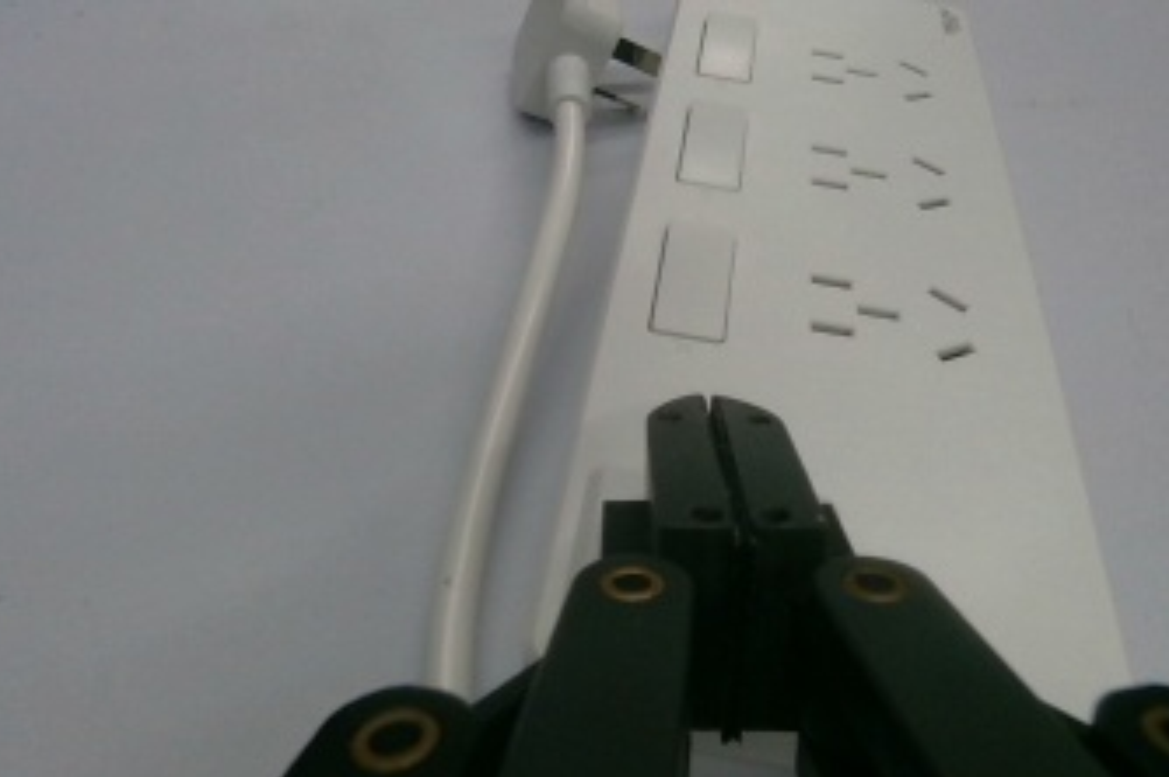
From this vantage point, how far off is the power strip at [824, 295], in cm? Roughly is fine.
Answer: 15 centimeters
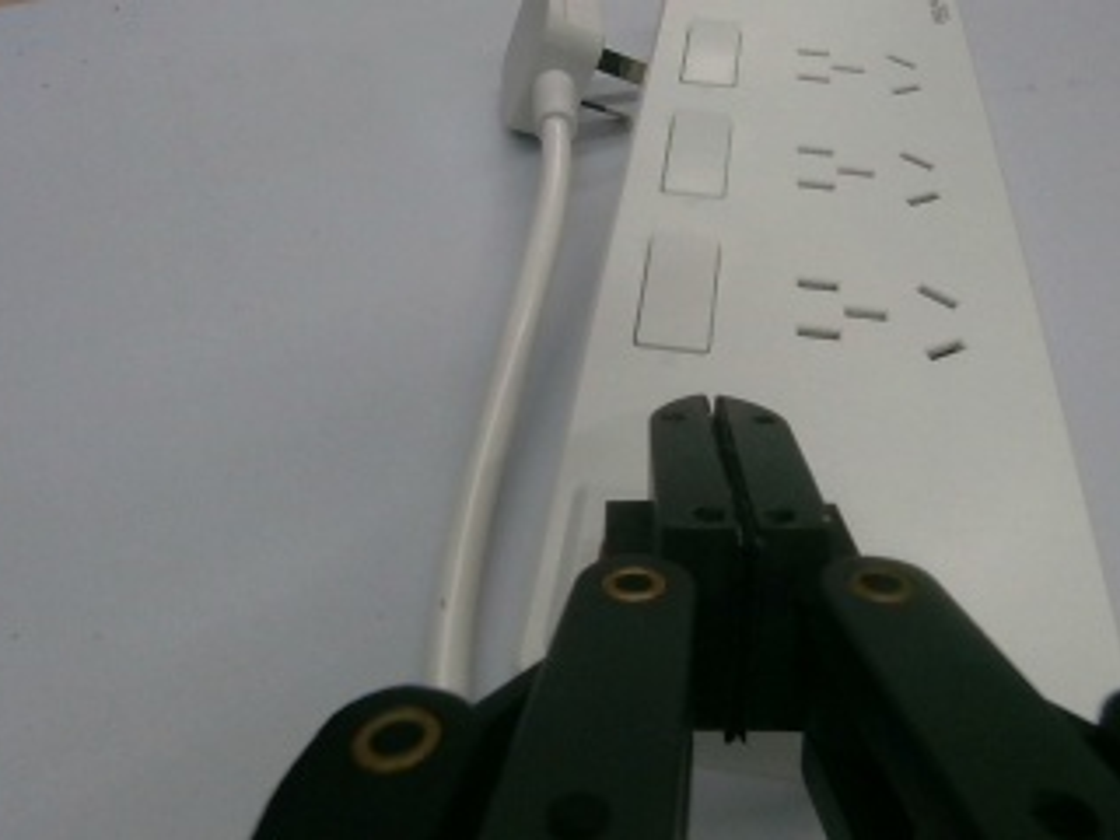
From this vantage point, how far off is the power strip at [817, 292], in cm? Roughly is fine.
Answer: 15 centimeters
